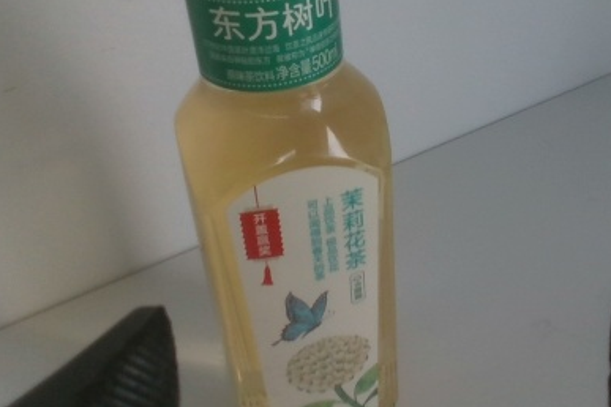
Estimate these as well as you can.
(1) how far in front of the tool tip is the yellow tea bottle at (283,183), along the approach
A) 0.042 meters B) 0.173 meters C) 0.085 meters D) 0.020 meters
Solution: C)
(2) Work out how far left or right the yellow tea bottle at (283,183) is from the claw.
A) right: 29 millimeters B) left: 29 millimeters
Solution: B)
